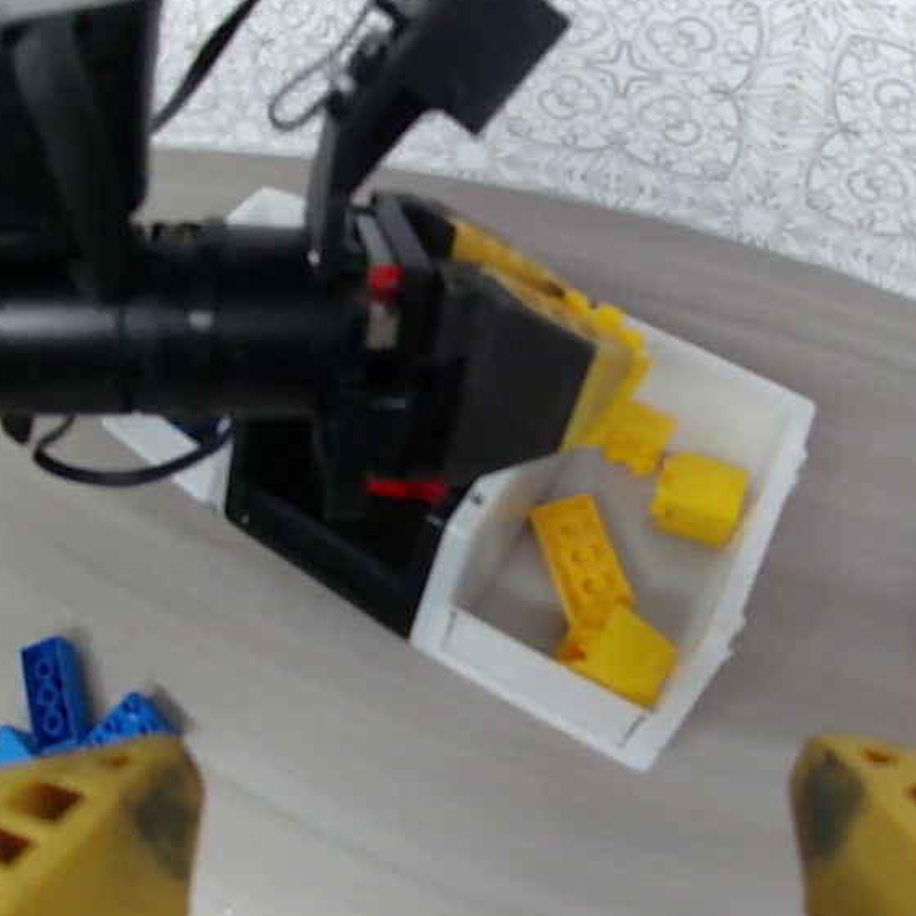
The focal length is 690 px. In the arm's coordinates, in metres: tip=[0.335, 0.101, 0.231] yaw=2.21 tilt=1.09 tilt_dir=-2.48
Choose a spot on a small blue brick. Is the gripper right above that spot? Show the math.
Small blue brick: pixel (51, 666)
Spot straight below the gripper: (526, 839)
Gap right in the image ≈ -0.256 m
Gap up in the image ≈ 0.062 m
Image right, in the arm's axes = (cos(yaw), sin(yaw)) = (cos(2.21), sin(2.21)) = (-0.597, 0.803)
Image up, in the arm's axes = (-sin(yaw), cos(yaw)) = (-0.803, -0.597)
Move = gap right × image right + gap up × image up = -0.256 × (-0.597, 0.803) + 0.062 × (-0.803, -0.597) = (0.103, -0.243) m
Target = tip + move = (0.335, 0.101) + (0.103, -0.243) = (0.438, -0.142) m
Length of the move = √(0.103² + (-0.243)²) = 0.264 m
Lined up (within 0.02 m)? 0.264 ≥ 0.02, so no
